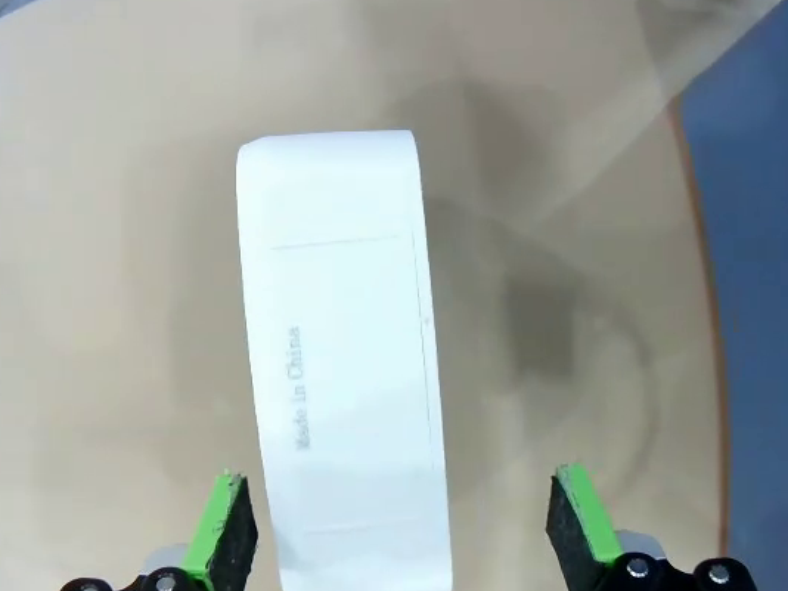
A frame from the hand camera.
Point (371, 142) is 67 millimetres above the tabletop.
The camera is 197 millimetres above the tabletop.
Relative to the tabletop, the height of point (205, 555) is 94 millimetres.
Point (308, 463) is 71 millimetres above the tabletop.
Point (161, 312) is 0 millimetres above the tabletop.
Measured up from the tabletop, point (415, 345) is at 70 millimetres.
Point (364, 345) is 71 millimetres above the tabletop.
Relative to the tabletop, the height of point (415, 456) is 71 millimetres.
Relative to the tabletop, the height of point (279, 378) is 71 millimetres.
